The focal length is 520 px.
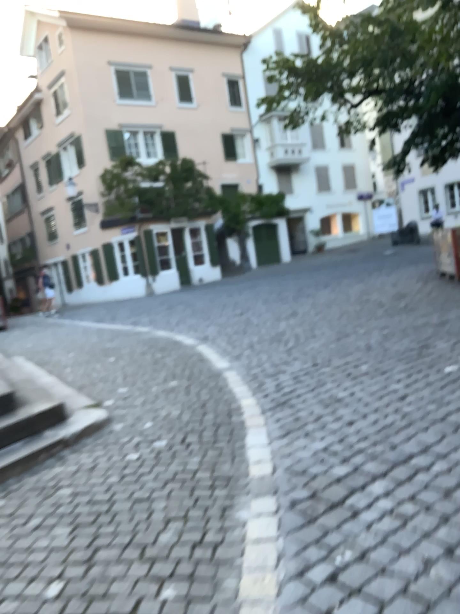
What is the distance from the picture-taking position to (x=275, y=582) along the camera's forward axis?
1969mm

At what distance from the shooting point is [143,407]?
14.4ft

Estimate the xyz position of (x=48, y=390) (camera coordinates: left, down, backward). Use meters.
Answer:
(1.57, 0.78, -4.47)

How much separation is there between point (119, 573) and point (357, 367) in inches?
127

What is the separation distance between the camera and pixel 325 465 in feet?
9.57

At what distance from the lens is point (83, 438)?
379 cm

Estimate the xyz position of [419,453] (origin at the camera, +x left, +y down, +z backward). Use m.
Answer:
(-1.06, 0.85, -2.87)

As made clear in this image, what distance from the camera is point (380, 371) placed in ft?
15.0

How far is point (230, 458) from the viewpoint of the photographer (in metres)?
3.21

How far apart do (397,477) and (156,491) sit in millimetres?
1291

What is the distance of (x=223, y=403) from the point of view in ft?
14.3

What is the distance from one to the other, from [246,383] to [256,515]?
242cm

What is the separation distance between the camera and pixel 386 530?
7.25 feet

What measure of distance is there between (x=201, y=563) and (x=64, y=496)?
3.60ft

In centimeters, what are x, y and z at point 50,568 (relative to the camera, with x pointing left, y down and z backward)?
(77, 116, -223)

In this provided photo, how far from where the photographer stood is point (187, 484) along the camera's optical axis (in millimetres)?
2898

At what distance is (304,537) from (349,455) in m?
0.84
